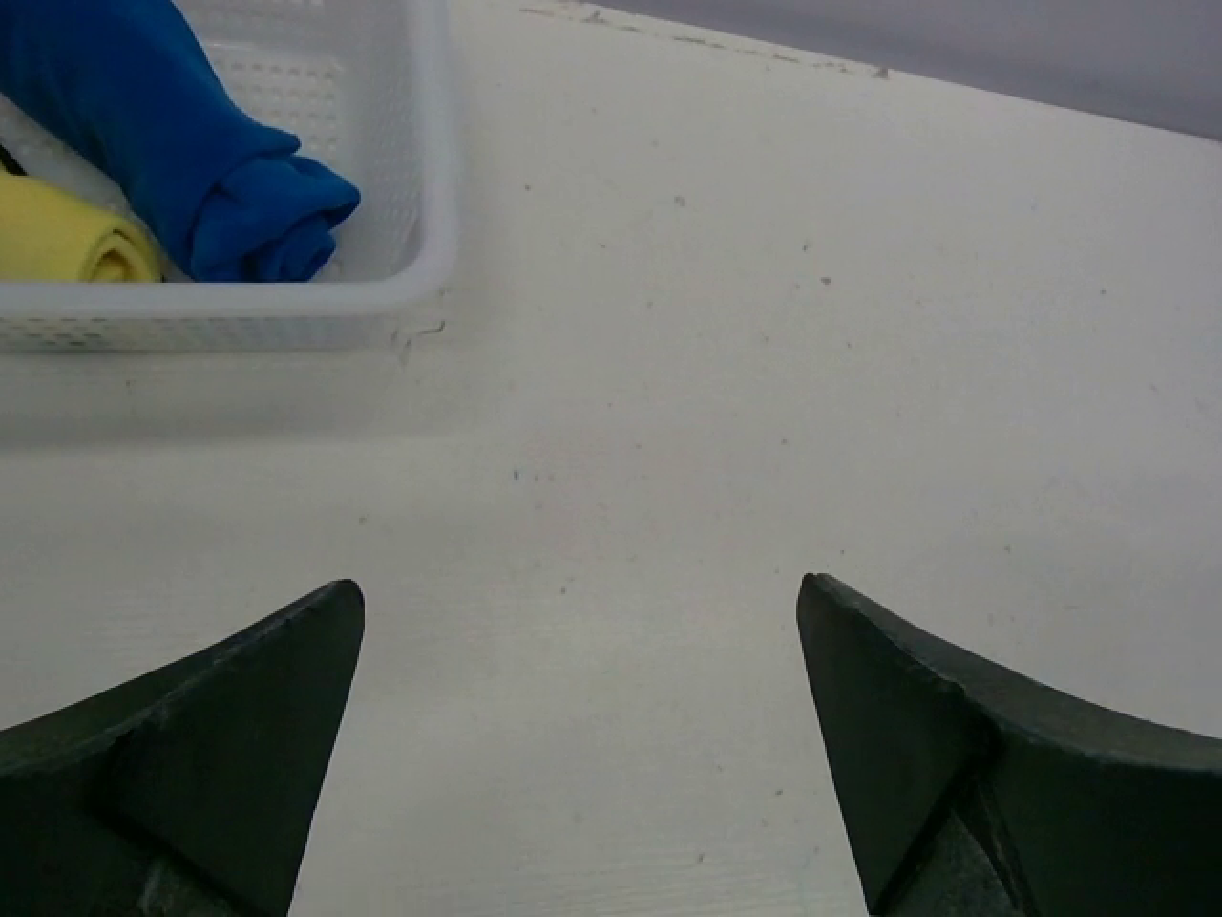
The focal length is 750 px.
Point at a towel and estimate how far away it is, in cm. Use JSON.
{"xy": [111, 75], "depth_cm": 30.2}
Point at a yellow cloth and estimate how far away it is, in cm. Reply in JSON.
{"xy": [58, 237], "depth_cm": 28.6}
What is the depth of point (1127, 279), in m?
0.58
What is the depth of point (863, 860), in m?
0.11
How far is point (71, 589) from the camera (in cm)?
30.5
